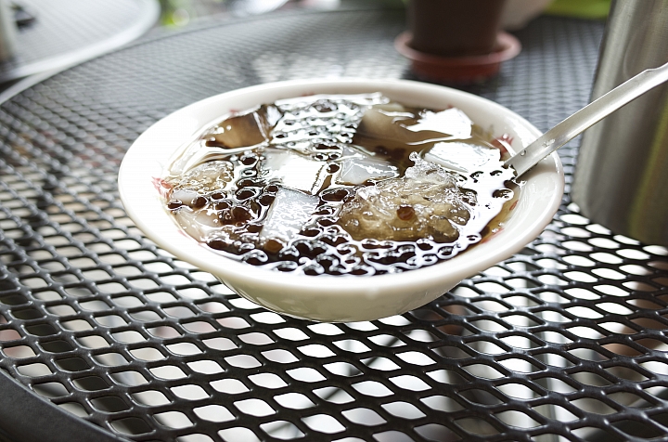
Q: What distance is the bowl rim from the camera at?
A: 28.7 centimetres.
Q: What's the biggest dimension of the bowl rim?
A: 15.9 centimetres.
